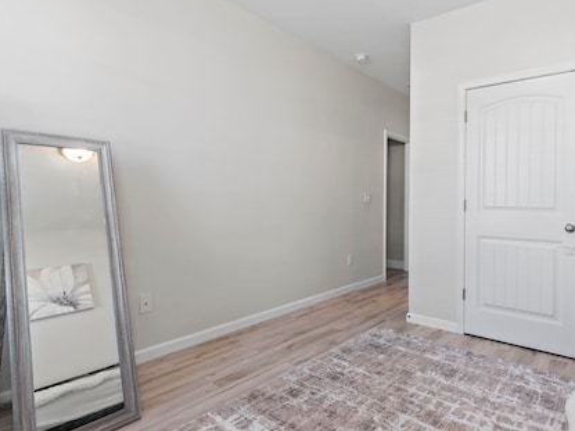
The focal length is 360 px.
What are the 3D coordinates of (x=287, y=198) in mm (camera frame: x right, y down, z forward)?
(25, -156, 3451)

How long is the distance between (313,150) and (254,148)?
0.75 m

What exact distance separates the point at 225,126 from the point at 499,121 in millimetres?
2099

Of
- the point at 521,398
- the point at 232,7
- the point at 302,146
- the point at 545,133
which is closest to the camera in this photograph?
the point at 521,398

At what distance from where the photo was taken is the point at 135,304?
2526mm

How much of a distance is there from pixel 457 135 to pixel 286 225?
1694 mm

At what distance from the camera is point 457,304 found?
109 inches

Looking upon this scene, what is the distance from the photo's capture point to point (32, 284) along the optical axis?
73.3 inches

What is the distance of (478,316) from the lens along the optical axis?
8.74 ft

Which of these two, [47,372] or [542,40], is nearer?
[47,372]

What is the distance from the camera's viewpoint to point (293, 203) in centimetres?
350

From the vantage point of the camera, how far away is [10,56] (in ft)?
6.81

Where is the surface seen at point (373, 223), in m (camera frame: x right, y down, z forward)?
(1.09, 0.10, 4.44)

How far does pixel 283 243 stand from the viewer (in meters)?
3.43

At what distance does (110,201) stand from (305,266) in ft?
6.45

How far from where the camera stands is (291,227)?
350 centimetres

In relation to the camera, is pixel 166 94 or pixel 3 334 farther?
pixel 166 94

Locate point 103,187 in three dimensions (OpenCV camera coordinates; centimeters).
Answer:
(-99, -15, 218)

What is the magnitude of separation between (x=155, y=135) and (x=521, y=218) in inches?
104

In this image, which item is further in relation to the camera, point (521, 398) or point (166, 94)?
point (166, 94)

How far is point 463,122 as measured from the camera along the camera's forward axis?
271 cm

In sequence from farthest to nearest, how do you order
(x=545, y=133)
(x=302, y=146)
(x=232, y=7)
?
(x=302, y=146), (x=232, y=7), (x=545, y=133)

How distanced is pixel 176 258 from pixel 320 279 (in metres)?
1.60
